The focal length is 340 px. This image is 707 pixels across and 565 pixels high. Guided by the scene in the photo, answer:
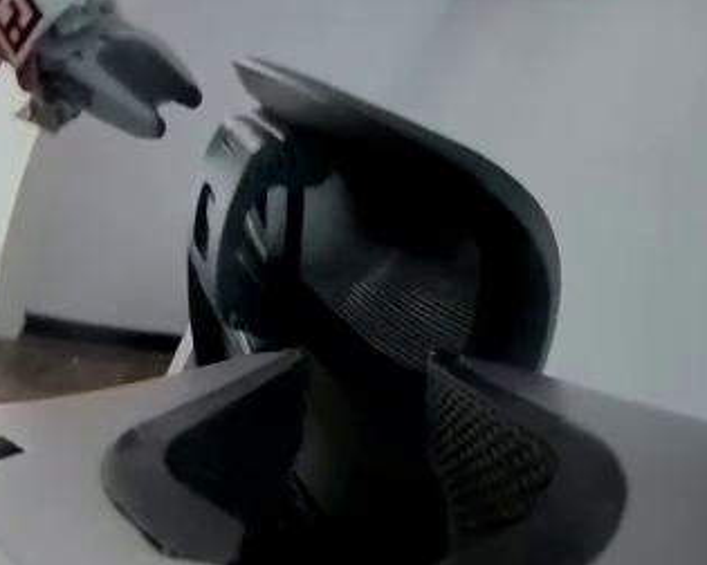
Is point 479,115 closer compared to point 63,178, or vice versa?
point 63,178

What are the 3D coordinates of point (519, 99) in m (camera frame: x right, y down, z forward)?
(0.586, -0.604, 0.973)

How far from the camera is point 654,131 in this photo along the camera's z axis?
27.97 inches

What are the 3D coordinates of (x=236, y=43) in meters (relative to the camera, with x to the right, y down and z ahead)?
(-0.375, -0.702, 0.829)

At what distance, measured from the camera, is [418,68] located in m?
1.241

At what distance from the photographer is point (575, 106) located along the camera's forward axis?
2.805 feet

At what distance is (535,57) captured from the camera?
3.077ft

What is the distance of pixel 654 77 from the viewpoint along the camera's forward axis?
694 mm

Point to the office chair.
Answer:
[402, 238]

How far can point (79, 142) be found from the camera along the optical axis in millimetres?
772

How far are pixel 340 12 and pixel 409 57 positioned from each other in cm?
40.8

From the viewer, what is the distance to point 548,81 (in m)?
0.910

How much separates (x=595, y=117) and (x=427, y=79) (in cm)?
70.1

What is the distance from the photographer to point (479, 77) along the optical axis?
107.2 cm

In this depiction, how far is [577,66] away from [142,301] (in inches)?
71.12

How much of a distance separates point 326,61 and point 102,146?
2.633 ft

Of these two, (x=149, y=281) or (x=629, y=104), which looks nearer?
(x=629, y=104)
